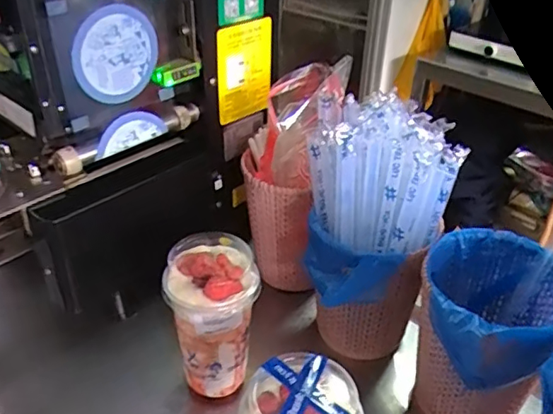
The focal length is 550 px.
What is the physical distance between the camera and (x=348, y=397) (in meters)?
0.41

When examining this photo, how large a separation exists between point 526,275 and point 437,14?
1.37 m

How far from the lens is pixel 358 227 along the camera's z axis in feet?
1.84

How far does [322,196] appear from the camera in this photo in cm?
58.8

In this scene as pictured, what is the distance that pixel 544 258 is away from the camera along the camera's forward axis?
1.773ft

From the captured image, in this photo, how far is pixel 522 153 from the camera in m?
1.69

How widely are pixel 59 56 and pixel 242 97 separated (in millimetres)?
237

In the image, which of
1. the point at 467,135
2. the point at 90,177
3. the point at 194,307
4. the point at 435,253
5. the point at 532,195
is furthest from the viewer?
the point at 467,135

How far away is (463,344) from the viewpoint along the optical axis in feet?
1.57

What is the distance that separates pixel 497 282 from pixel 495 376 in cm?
14.0

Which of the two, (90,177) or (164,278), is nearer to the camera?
(164,278)

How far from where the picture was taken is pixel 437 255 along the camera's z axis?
572mm

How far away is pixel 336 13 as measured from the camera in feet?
6.82

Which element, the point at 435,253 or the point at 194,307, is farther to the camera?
the point at 435,253

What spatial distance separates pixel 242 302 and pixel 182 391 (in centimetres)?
16.6

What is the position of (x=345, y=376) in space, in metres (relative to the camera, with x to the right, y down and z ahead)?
(0.053, 0.130, 0.423)

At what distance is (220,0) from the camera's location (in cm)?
60.9

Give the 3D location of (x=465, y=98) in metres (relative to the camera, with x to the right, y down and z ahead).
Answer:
(0.655, -0.376, 1.916)

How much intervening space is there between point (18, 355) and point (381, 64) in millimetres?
1331

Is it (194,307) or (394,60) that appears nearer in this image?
(194,307)

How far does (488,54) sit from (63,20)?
53.46 inches

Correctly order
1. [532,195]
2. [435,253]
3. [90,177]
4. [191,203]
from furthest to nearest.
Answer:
1. [532,195]
2. [191,203]
3. [90,177]
4. [435,253]

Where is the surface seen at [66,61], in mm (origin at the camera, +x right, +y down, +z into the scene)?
(-203, -140, 533)
